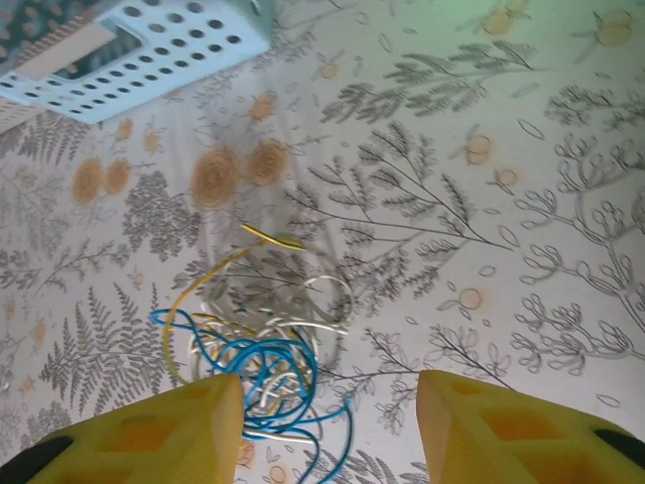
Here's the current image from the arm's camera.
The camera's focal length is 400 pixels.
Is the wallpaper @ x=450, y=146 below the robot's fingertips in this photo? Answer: No.
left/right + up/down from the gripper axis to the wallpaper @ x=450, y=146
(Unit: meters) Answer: In the gripper frame, pointing the fingers straight at the wallpaper @ x=450, y=146 calls for a shift of 0.059 m to the right and 0.034 m up.
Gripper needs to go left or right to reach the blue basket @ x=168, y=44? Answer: left
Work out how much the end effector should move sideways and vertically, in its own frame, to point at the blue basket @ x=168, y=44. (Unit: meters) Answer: It's 0.094 m to the left and 0.080 m up.
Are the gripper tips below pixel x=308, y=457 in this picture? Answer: No.
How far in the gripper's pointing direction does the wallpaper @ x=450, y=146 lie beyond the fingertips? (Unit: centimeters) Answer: Approx. 11.6 cm.
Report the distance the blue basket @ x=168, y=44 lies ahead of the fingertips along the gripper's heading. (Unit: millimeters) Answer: The blue basket @ x=168, y=44: 195 mm.
